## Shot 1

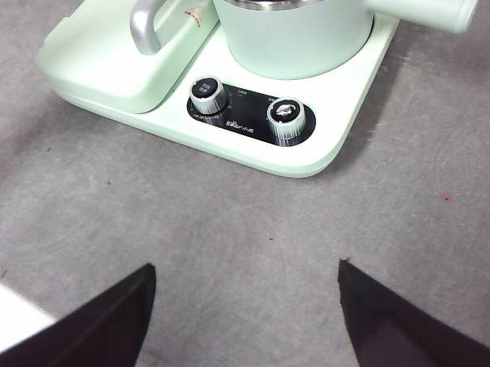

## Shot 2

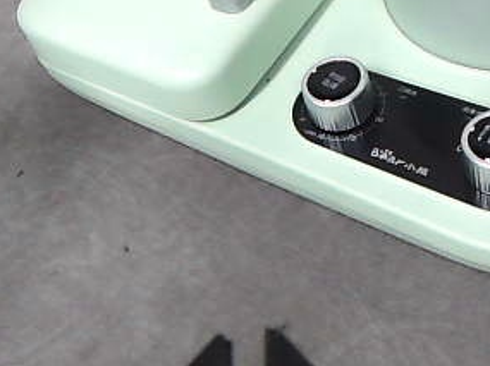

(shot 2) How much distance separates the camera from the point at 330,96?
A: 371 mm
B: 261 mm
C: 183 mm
A: 371 mm
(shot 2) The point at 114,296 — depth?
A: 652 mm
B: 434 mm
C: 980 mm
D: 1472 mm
B: 434 mm
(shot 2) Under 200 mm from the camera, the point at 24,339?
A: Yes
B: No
B: No
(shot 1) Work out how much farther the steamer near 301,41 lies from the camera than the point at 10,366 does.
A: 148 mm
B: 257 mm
B: 257 mm
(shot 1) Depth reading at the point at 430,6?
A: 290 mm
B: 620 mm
A: 290 mm
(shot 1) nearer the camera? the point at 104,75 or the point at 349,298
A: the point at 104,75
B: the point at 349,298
B: the point at 349,298
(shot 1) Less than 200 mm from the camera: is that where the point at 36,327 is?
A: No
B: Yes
A: No
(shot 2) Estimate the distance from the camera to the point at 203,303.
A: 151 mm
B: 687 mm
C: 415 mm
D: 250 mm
C: 415 mm
